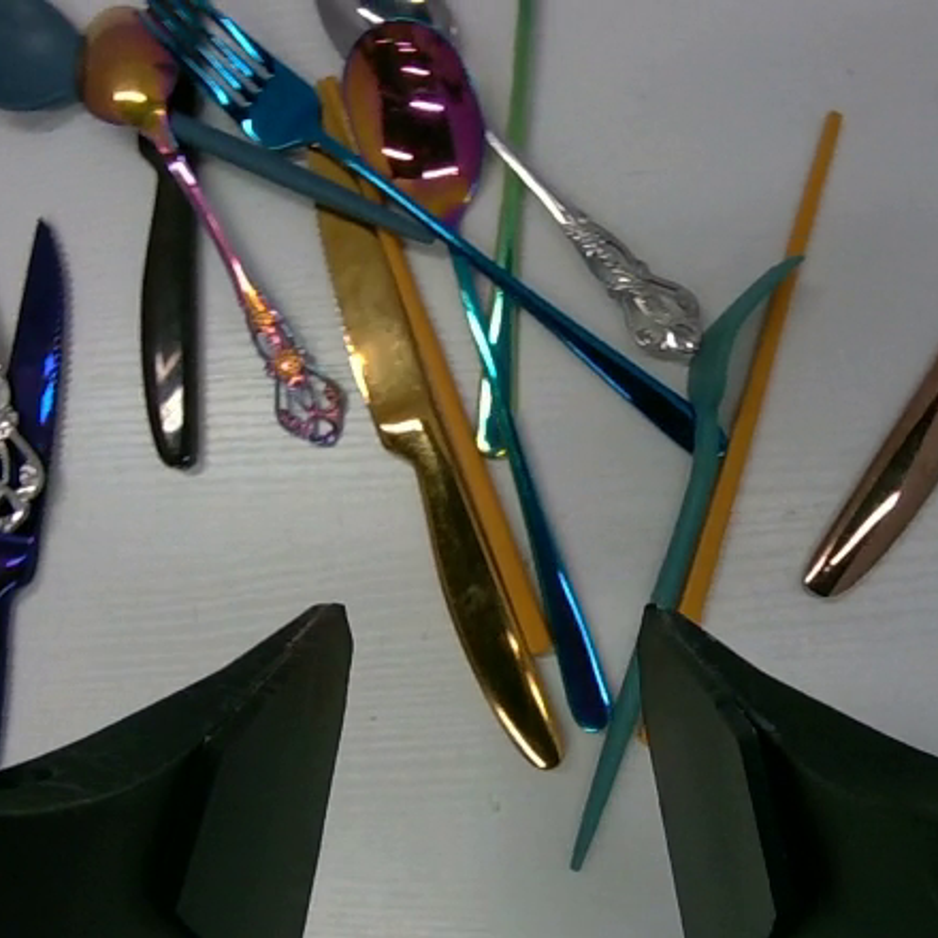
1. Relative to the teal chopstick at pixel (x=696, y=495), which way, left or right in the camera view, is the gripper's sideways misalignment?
left
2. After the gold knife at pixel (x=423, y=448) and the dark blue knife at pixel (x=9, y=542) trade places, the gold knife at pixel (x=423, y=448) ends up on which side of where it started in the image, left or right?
left
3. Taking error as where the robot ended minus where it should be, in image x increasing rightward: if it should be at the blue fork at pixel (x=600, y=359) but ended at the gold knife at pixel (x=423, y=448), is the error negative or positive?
negative
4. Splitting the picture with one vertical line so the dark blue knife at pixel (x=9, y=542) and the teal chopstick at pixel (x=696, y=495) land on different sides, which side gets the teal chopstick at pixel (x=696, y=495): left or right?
right
